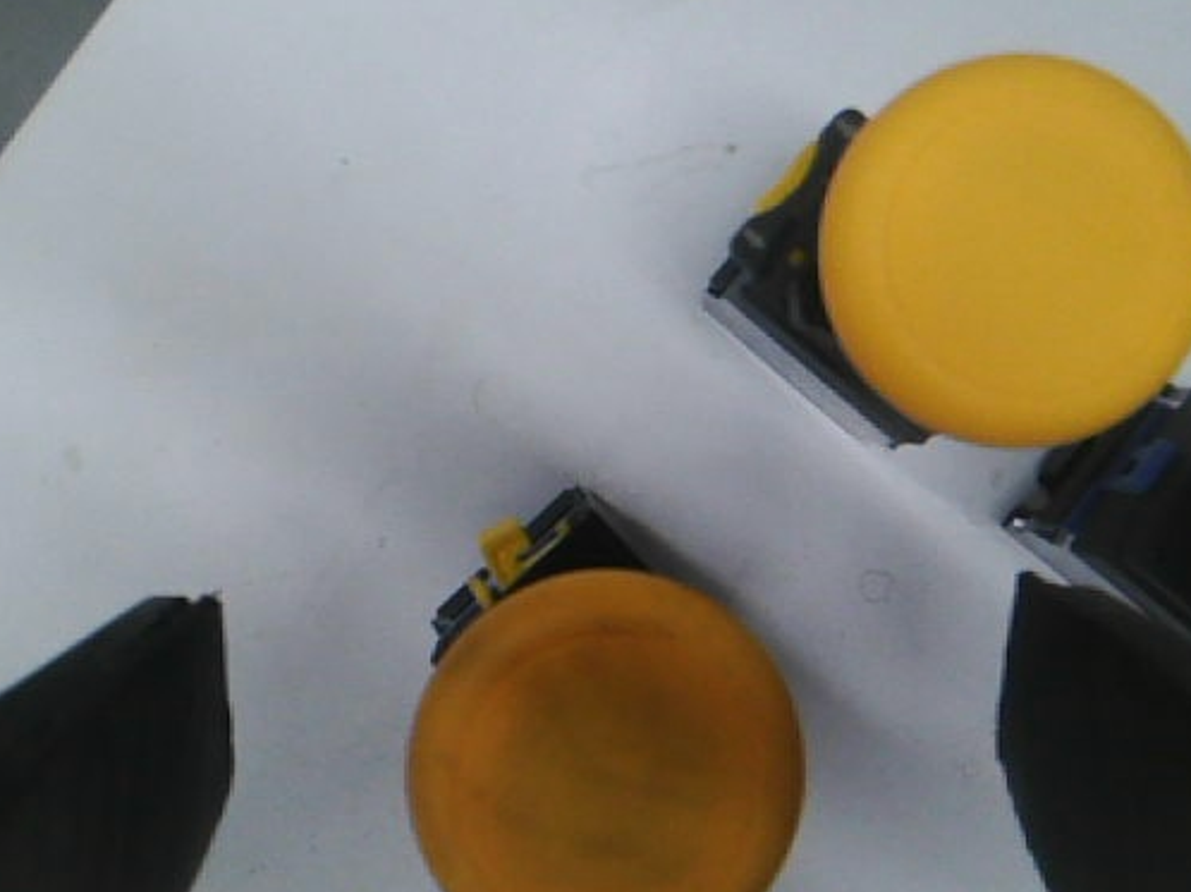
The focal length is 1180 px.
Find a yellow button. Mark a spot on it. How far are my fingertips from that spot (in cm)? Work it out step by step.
Where the fingertips would meet: pixel (610, 738), depth ~ 11.6 cm
Yellow button: pixel (1020, 235), depth ~ 11.4 cm
Ahead = object depth - fingertip depth = 11.4 - 11.6 = -0.2 cm
Right of the fingertips ~ 3.9 cm
Down from the fingertips ~ -4.9 cm
Distance = sqrt(ahead**2 + right**2 + down**2) = sqrt((-0.2)**2 + 3.9**2 + (-4.9)**2) = 6.3 cm
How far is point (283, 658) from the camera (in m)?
0.184
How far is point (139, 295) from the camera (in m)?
0.182
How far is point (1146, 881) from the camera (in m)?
0.093
